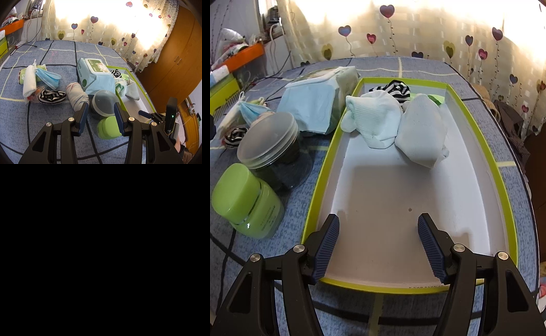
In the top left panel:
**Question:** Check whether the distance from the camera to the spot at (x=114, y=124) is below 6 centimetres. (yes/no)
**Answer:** no

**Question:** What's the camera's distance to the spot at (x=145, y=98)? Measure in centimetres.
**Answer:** 30.4 centimetres

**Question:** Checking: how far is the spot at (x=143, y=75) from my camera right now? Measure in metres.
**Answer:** 1.022 metres

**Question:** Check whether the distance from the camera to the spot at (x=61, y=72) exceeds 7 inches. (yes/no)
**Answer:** yes

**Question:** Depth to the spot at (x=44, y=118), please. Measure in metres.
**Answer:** 0.144 metres

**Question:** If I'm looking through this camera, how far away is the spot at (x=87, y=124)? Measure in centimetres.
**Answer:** 18.0 centimetres

